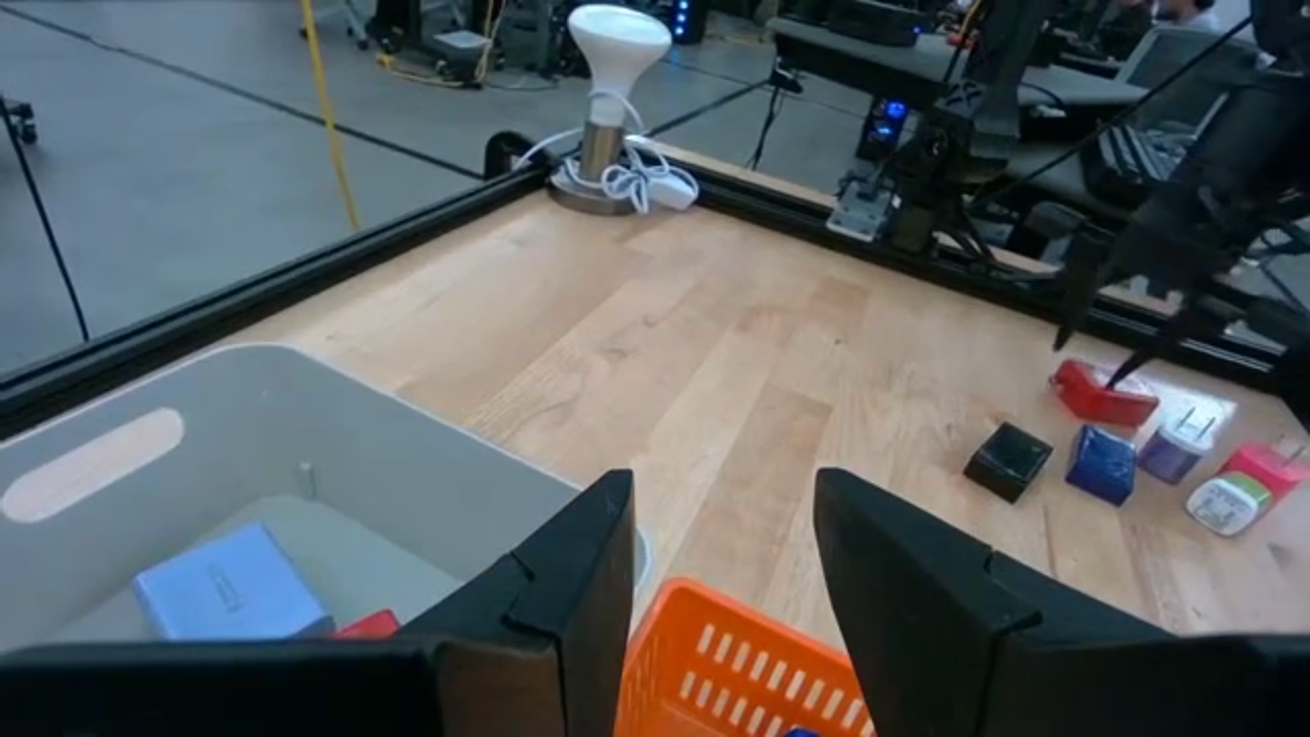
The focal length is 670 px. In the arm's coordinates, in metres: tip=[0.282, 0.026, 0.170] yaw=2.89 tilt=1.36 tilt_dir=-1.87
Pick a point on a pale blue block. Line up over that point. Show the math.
Pale blue block: pixel (226, 592)
Where the gripper would land: below the image
Gap right in the image ≈ -0.137 m
Gap up in the image ≈ 0.075 m
Image right, in the arm's axes = (cos(yaw), sin(yaw)) = (cos(2.89), sin(2.89)) = (-0.969, 0.249)
Image up, in the arm's axes = (-sin(yaw), cos(yaw)) = (-0.249, -0.969)
Move = gap right * image right + gap up * image up = -0.137 * (-0.969, 0.249) + 0.075 * (-0.249, -0.969) = (0.114, -0.107) m
New position = tip + move = (0.282, 0.026) + (0.114, -0.107) = (0.396, -0.081) m
Length of the move = sqrt(0.114^2 + (-0.107)^2) = 0.156 m
Lined up before moving (within 0.02 m)? 0.156 >= 0.02, so no
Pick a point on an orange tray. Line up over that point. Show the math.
Orange tray: pixel (725, 674)
Where the gripper would land: below the image
Gap right in the image ≈ 0.045 m
Gap up in the image ≈ 0.065 m
Image right, in the arm's axes = (cos(yaw), sin(yaw)) = (cos(2.89), sin(2.89)) = (-0.969, 0.249)
Image up, in the arm's axes = (-sin(yaw), cos(yaw)) = (-0.249, -0.969)
Move = gap right * image right + gap up * image up = 0.045 * (-0.969, 0.249) + 0.065 * (-0.249, -0.969) = (-0.060, -0.052) m
New position = tip + move = (0.282, 0.026) + (-0.060, -0.052) = (0.222, -0.026) m
Length of the move = sqrt((-0.060)^2 + (-0.052)^2) = 0.079 m
Lined up before moving (within 0.02 m)? 0.079 >= 0.02, so no
